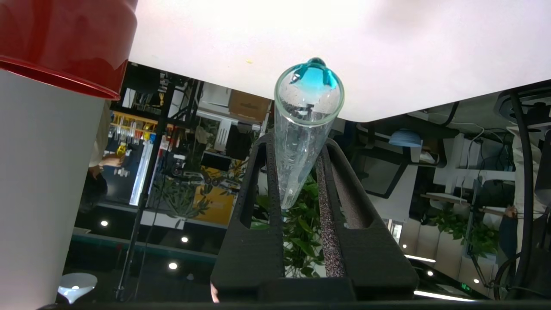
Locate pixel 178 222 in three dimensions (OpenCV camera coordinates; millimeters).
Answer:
(-1265, 935, 3729)

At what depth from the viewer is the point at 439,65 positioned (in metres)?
0.229

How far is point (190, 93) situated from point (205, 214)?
187.4cm

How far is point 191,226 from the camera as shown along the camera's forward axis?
3.774m

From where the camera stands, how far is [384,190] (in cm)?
226.9

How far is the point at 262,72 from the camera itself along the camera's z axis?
360 mm

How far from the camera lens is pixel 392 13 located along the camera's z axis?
0.179 m

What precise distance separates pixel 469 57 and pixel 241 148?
289.1 cm

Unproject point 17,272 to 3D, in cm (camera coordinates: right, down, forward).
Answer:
(-59.5, 28.0, 64.4)

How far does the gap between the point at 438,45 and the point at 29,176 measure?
748mm

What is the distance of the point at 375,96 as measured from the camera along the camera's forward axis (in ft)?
1.126

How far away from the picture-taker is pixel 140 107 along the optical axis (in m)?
2.261

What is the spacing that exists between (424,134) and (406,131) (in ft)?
0.381

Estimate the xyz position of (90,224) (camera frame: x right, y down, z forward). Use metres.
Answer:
(-2.333, 0.920, 3.515)

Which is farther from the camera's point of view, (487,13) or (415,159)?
(415,159)

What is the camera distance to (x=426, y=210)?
9.912ft

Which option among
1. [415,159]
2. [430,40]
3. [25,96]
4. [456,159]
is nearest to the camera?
[430,40]

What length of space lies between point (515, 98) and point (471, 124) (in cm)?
272.2

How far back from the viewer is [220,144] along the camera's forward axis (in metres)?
2.975

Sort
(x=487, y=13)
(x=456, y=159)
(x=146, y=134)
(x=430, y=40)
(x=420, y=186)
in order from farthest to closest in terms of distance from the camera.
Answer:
(x=420, y=186) > (x=456, y=159) > (x=146, y=134) > (x=430, y=40) > (x=487, y=13)

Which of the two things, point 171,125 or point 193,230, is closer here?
point 171,125

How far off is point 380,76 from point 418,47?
70mm

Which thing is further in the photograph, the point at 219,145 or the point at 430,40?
the point at 219,145
